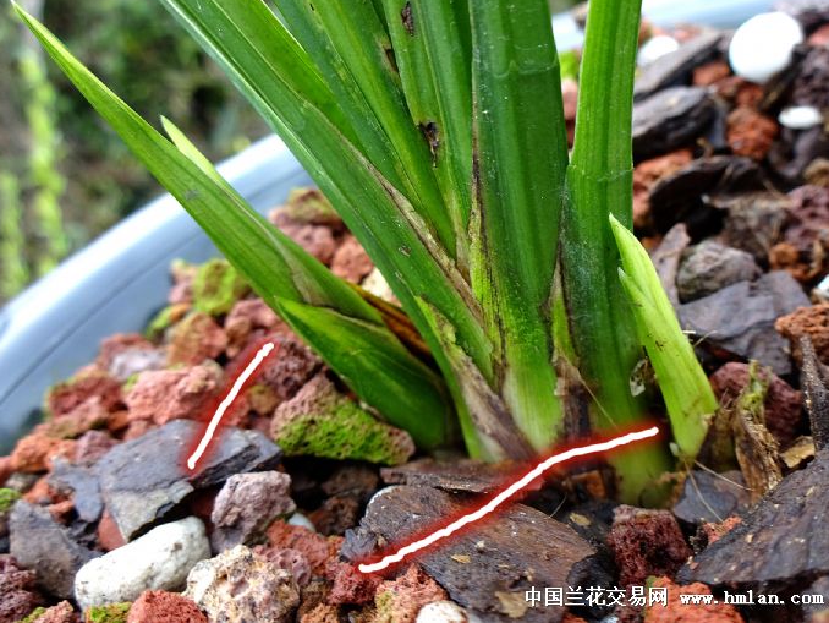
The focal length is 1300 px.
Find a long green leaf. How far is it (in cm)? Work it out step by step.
Location: (264, 251)
Opposite edges: (15, 5), (448, 431)
Span in pixels = sqrt((448 - 15)**2 + (431 - 5)**2) = 607 px
True span ~ 8.1 cm
Distance from the camera = focal length * true span / span in pixels = 1300 * 8.1 / 607 = 17.3 cm
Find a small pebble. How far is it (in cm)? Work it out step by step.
Location: (764, 45)
Opposite edges: (734, 72), (794, 18)
Span in pixels = sqrt((794 - 734)**2 + (72 - 18)**2) = 81 px
True span ~ 1.4 cm
Distance from the camera = focal length * true span / span in pixels = 1300 * 1.4 / 81 = 22.5 cm
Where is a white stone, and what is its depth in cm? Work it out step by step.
Location: (143, 564)
Opposite edges: (75, 596), (206, 536)
Span in pixels = sqrt((206 - 75)**2 + (596 - 536)**2) = 144 px
True span ~ 1.9 cm
Distance from the camera = focal length * true span / span in pixels = 1300 * 1.9 / 144 = 17.2 cm
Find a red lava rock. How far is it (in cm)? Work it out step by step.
Location: (173, 393)
Opposite edges: (126, 404), (218, 382)
Span in pixels = sqrt((218 - 126)**2 + (404 - 382)**2) = 95 px
True span ~ 1.4 cm
Distance from the camera = focal length * true span / span in pixels = 1300 * 1.4 / 95 = 19.2 cm
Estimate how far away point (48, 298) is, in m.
0.23
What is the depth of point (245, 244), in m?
0.17
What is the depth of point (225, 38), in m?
0.15
